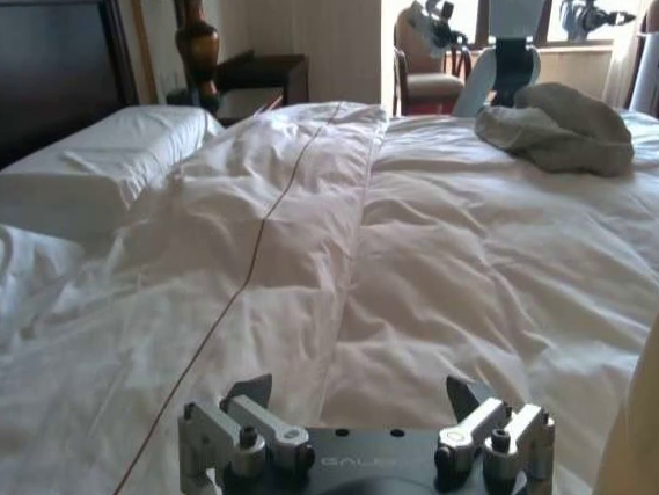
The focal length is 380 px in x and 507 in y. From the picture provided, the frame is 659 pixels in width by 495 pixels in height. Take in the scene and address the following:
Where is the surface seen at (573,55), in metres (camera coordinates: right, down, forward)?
(2.498, -1.474, 3.807)

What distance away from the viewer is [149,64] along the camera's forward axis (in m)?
1.897

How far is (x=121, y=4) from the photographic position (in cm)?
170.7

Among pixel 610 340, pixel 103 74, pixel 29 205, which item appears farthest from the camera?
pixel 103 74

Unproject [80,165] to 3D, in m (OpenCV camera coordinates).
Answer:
(-0.669, -0.165, 1.036)

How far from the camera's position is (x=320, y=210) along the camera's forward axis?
0.771m

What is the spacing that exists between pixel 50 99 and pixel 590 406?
1.608 m

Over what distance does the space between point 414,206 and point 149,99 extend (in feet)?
5.072

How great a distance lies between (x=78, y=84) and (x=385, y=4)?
2456mm

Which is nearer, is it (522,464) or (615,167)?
(522,464)

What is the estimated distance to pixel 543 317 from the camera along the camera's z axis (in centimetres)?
59.2

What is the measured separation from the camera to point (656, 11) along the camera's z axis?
3.246m

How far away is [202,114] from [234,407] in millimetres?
1477

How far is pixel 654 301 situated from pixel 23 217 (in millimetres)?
1342

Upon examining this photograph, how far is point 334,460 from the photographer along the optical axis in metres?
0.122

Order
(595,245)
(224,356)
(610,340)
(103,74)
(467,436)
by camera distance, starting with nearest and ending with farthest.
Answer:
(467,436) < (224,356) < (610,340) < (595,245) < (103,74)

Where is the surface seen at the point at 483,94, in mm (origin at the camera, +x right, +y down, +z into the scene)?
(686, -510, 1675)

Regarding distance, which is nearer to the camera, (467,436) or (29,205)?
(467,436)

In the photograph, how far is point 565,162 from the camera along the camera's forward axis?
1044mm

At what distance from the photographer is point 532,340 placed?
55.5cm

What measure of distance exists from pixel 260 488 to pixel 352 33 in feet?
10.954

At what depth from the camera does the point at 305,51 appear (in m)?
3.236

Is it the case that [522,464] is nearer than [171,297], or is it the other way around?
[522,464]
